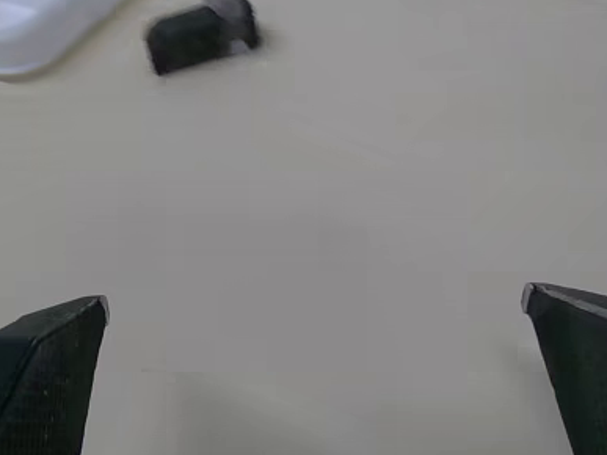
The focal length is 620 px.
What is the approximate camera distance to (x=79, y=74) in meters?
0.224

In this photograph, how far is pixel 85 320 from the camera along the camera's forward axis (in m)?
0.091

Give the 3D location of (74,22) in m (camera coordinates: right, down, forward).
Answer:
(-0.087, -0.078, 0.230)

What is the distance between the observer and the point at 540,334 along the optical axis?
102mm

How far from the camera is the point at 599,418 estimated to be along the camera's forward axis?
0.274 ft

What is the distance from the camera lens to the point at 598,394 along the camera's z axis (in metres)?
0.084

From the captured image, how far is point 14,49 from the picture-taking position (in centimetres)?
21.7

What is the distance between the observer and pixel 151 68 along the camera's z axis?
0.223m

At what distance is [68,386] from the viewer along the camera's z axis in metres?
0.081

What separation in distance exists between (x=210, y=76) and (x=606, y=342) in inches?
6.68

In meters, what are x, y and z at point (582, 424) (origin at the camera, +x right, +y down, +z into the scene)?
(0.039, 0.028, 0.088)

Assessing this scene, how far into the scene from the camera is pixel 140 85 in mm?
219

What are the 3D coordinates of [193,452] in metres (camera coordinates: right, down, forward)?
(-0.022, 0.046, 0.122)
